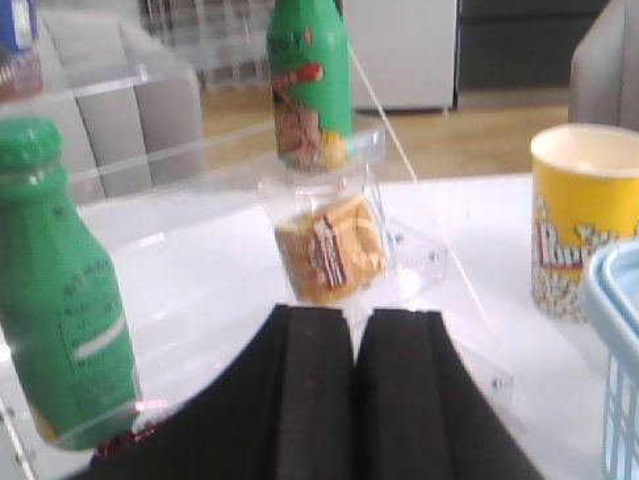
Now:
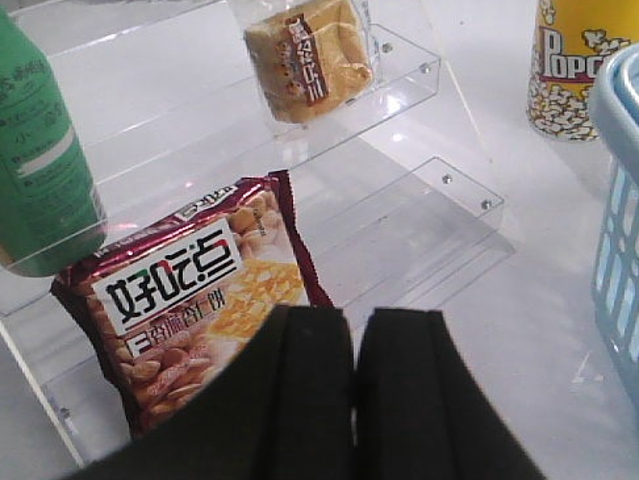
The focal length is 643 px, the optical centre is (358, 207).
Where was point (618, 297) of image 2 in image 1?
[626, 477]
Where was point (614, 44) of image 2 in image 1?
[604, 236]
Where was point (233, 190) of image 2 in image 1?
hidden
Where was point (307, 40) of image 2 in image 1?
[328, 235]
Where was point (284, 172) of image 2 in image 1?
hidden
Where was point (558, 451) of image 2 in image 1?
out of view
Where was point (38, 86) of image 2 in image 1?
[101, 280]
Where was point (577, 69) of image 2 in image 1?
[573, 257]
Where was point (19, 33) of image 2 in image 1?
[92, 238]
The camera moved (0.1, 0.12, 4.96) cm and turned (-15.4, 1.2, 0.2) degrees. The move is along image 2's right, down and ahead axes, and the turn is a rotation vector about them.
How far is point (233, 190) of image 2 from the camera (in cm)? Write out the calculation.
Match in image 1: hidden, so can't triangulate
Depth ≈ 38.7 cm
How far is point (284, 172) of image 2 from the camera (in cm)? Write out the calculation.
Match in image 1: hidden, so can't triangulate
Depth ≈ 39.9 cm
